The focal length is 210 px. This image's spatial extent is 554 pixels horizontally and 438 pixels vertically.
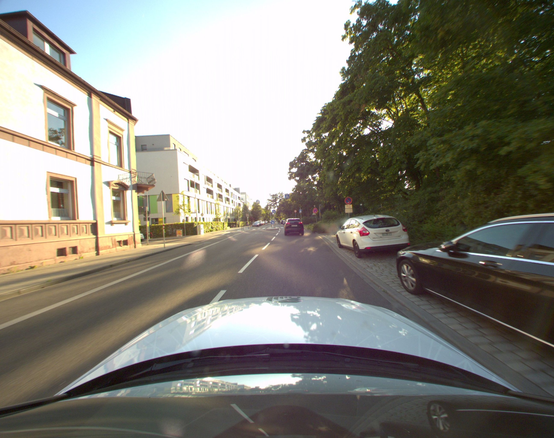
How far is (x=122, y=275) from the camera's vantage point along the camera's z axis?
6.86 metres

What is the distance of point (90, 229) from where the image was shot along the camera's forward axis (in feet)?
37.5

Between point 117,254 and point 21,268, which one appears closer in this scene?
point 21,268

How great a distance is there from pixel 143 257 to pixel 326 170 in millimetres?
12279

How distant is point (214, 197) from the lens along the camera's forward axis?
175 ft

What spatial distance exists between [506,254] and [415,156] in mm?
3753

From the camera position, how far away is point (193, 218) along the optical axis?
129 ft

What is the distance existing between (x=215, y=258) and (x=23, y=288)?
524 cm

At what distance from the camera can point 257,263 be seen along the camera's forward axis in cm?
725

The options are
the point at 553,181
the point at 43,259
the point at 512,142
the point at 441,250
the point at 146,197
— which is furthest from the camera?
the point at 146,197

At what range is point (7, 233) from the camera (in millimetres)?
7881

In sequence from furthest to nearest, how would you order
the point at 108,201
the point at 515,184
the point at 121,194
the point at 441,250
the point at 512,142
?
the point at 121,194, the point at 108,201, the point at 515,184, the point at 512,142, the point at 441,250

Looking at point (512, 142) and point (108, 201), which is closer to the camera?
point (512, 142)

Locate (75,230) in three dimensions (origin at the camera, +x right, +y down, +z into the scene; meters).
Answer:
(-10.46, 0.64, 10.57)

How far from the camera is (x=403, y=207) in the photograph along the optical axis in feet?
30.6

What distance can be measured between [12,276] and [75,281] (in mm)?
2957

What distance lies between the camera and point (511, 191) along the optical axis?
4.80 meters

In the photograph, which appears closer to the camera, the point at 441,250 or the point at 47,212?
the point at 441,250

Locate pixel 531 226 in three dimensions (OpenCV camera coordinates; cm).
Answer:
(258, 9, 214)

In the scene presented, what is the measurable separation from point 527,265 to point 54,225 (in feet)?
48.8

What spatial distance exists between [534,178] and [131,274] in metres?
10.0

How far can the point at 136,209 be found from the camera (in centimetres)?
1516

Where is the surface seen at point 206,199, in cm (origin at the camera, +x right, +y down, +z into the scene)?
(-1697, -407, 4720)
